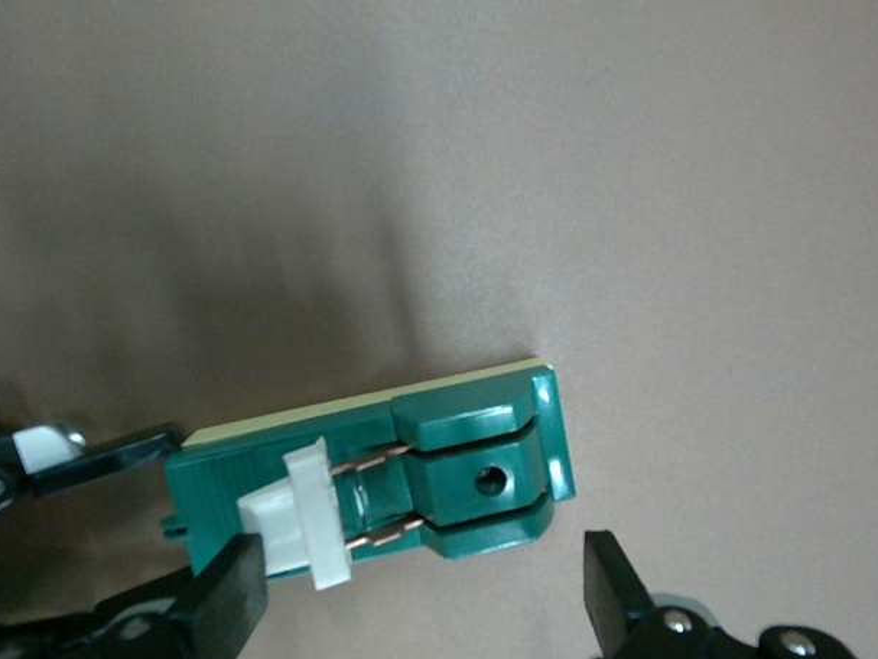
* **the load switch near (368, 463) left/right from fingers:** 0.6in left
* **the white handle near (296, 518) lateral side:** Left
